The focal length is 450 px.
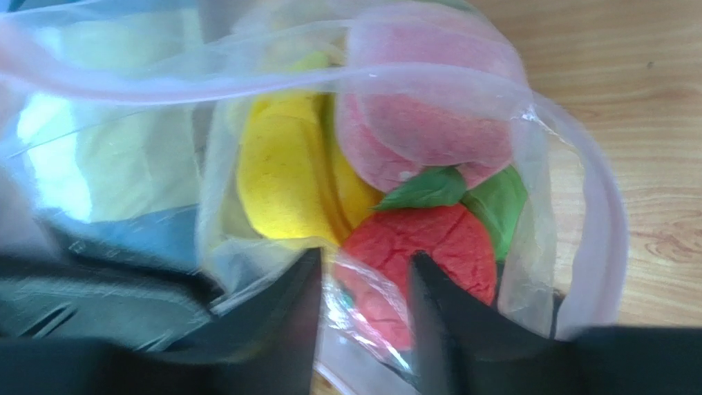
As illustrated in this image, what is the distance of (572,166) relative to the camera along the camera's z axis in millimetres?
287

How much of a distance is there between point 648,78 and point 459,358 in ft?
0.84

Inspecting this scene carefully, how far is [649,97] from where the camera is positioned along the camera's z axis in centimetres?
25.0

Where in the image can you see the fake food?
[287, 170]

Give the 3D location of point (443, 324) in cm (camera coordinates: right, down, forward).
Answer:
(1.7, 2.4, 8.3)

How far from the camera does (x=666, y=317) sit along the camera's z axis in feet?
0.91

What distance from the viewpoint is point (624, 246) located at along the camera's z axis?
0.903 feet

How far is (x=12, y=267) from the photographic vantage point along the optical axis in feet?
0.37

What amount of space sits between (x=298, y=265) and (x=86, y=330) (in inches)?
2.31

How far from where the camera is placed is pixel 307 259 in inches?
5.12

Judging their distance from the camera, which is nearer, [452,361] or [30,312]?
[452,361]

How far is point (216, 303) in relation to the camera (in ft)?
0.38

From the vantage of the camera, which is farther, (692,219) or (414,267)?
(692,219)

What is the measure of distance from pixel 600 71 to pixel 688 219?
0.335ft

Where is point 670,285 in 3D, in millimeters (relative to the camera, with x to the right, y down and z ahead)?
(201, 55, 270)

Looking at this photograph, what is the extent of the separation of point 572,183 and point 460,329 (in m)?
0.25

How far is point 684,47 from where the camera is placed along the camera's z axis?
0.765 ft

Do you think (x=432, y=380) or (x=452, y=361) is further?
(x=432, y=380)
